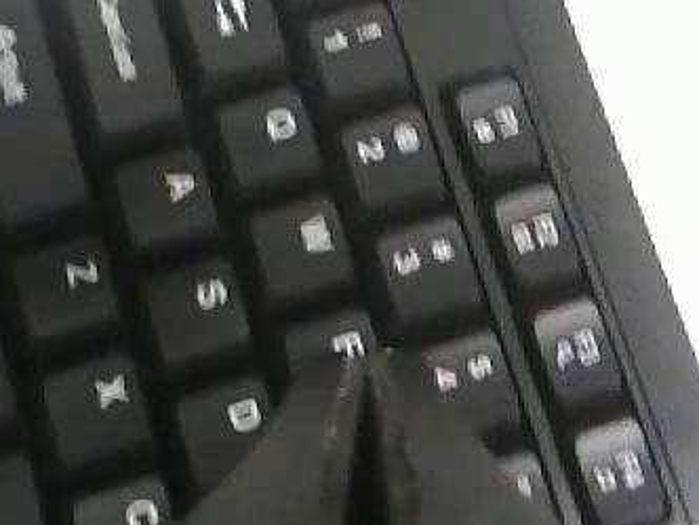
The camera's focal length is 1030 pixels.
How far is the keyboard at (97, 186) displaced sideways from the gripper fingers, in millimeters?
Left: 42 millimeters
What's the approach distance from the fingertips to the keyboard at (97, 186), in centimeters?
5.9 centimeters
